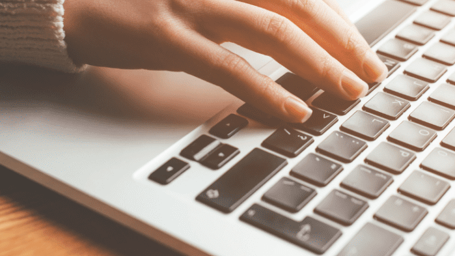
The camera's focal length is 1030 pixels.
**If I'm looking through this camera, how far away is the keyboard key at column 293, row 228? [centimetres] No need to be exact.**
41 cm.

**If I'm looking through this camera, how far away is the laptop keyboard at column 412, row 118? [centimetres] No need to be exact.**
47 cm.

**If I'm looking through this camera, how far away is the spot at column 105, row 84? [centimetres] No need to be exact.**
49 cm.

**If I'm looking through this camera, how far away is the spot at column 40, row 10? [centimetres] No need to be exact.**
48 cm.

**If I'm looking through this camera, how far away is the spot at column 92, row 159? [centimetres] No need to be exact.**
44 cm.

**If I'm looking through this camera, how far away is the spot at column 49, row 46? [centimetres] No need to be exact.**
48 cm.

